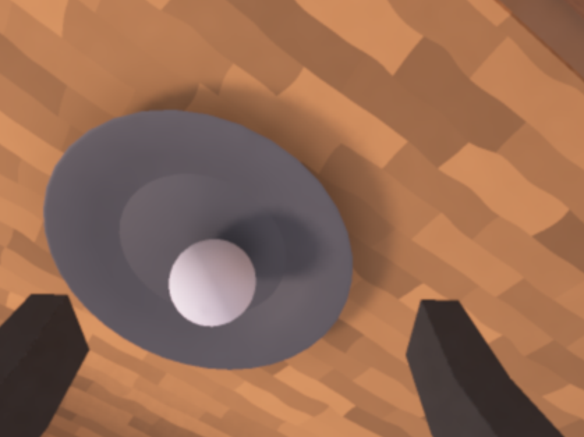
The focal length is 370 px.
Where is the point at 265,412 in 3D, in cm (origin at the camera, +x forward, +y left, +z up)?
(43.7, 3.1, -22.6)

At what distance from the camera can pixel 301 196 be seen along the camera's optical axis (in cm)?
26.9

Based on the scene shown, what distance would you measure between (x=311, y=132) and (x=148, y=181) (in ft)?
0.442

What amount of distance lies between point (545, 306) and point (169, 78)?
0.348m

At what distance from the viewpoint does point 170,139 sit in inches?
10.16

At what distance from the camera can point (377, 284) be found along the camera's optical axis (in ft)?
1.063

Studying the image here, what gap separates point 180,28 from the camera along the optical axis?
23.4cm

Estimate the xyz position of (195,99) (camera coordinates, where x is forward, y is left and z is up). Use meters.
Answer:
(0.257, 0.068, 0.084)

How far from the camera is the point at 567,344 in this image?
1.102 feet

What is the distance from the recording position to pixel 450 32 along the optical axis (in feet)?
0.727

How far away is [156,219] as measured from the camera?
1.010ft

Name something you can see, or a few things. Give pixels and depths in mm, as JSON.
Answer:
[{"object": "plate", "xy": [181, 201], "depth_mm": 296}, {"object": "ball", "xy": [212, 283], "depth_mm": 259}]

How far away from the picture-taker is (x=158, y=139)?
0.849 feet

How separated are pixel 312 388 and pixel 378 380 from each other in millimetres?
71
